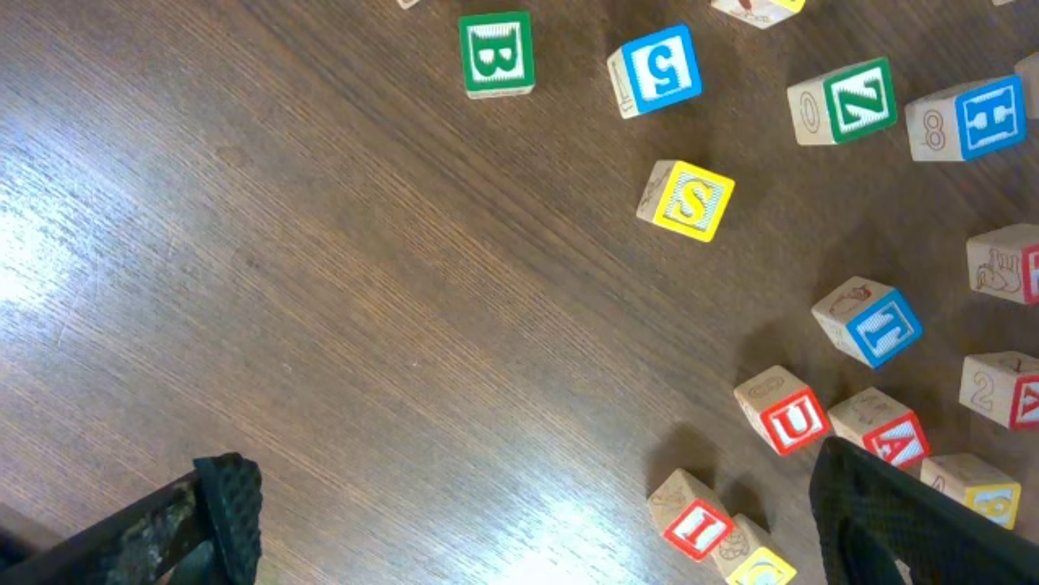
Question: If the green-topped cube at x=495, y=33 is dragged toward the red-lettered cube at x=776, y=398, which side of the green-topped cube at x=495, y=33 leads, left or right?
Answer: right

Question: Which direction, right or left as seen by the camera, moves the green-topped cube at x=495, y=33 horizontally farther from the red-lettered cube at x=776, y=398?
Answer: left

Question: Should someone behind the camera, looking the same way, grab the yellow block at x=698, y=192 with their left or right hand to avoid reaching across their body?
Answer: right

Question: With y pointing up, when moving the mouse from the yellow block at x=698, y=192 to the green-topped cube at x=495, y=33, is the vertical offset negative or positive?
Answer: positive

